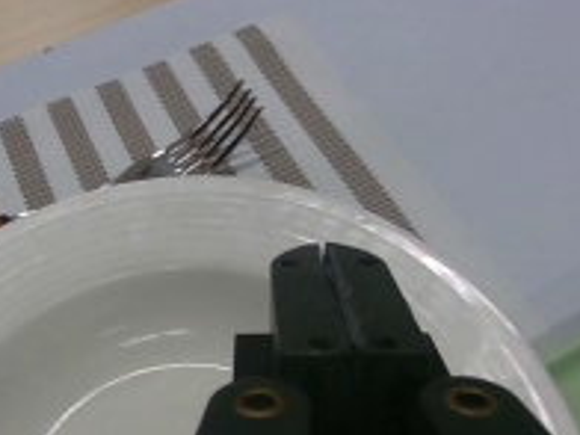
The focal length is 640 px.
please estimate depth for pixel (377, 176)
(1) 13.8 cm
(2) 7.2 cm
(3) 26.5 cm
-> 3
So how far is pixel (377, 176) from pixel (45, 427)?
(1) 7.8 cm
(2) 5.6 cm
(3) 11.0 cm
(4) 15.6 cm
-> 4
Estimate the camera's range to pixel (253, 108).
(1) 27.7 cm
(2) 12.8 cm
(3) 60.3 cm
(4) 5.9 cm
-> 1
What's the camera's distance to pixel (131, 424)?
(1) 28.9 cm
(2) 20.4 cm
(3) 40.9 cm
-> 2
